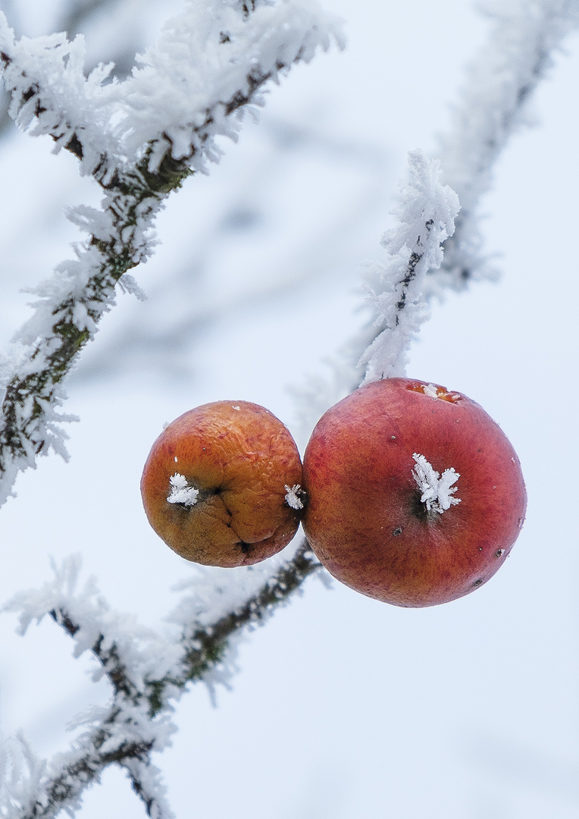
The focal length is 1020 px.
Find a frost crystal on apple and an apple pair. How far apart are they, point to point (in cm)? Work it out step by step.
Frost crystal on apple: at (435, 484), depth ~ 27.5 cm
Apple pair: at (347, 493), depth ~ 27.7 cm
Difference across the image ~ 2.4 cm
Depth difference = 27.7 - 27.5 = 0.2 cm
Total distance = sqrt(difference across the image**2 + depth difference**2) = sqrt(2.4**2 + 0.2**2) = 2.4 cm
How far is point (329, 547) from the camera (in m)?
0.281
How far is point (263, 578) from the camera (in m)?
0.337
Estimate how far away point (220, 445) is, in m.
0.282
